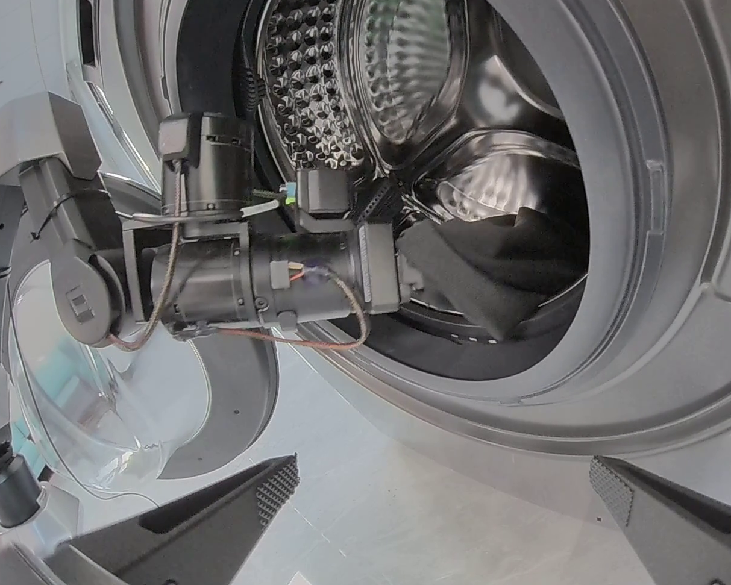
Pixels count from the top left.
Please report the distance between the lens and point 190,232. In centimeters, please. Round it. 17 cm
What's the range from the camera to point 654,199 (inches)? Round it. 2 in
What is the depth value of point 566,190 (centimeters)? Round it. 32 cm
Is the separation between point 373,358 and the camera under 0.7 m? yes
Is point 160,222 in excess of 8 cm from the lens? yes
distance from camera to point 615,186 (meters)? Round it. 0.06 m
